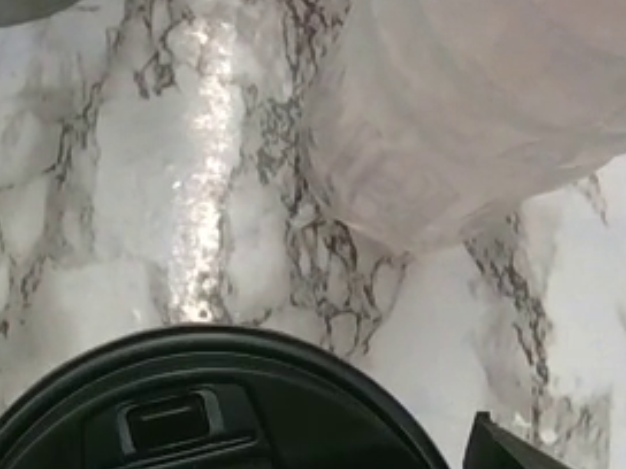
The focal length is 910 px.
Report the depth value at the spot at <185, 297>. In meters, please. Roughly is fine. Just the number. 0.25
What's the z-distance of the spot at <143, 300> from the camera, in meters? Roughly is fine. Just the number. 0.25
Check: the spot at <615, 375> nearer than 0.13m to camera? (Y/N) N.
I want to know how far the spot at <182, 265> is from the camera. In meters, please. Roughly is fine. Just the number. 0.26
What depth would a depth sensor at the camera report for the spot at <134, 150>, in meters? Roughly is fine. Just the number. 0.26
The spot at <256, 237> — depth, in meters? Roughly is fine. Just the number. 0.26
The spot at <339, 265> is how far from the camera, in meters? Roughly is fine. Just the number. 0.26
